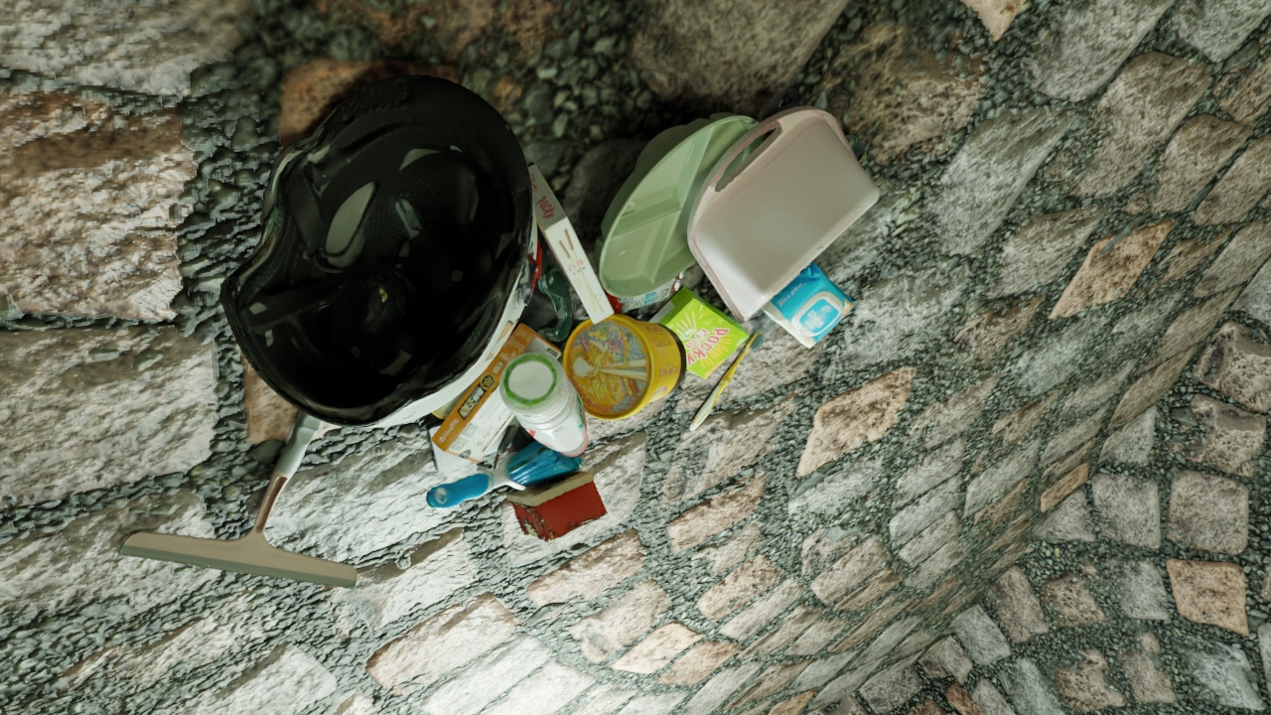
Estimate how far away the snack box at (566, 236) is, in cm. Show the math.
Opposite edges: (528, 166), (604, 319)
Actual size parallel to the image plane ~ 16.8 cm
Size in the image = sqrt((604 - 528)**2 + (319 - 166)**2) = 171 px
Focal length ~ 910 px
Depth = focal length * actual size / size in the image = 910 * 16.8 / 171 = 89.4 cm
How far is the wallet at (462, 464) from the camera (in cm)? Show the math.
Opposite edges: (429, 444), (529, 440)
Actual size parallel to the image plane ~ 11.9 cm
Size in the image = sqrt((529 - 429)**2 + (444 - 440)**2) = 100 px
Depth = focal length * actual size / size in the image = 910 * 11.9 / 100 = 108.3 cm
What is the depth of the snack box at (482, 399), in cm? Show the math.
Opposite edges: (536, 333), (453, 455)
Actual size parallel to the image plane ~ 15.5 cm
Size in the image = sqrt((536 - 453)**2 + (455 - 333)**2) = 148 px
Depth = focal length * actual size / size in the image = 910 * 15.5 / 148 = 95.3 cm
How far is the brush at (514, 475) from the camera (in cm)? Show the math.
Opposite edges: (427, 504), (579, 457)
Actual size parallel to the image plane ~ 18.3 cm
Size in the image = sqrt((579 - 427)**2 + (504 - 457)**2) = 159 px
Depth = focal length * actual size / size in the image = 910 * 18.3 / 159 = 104.7 cm
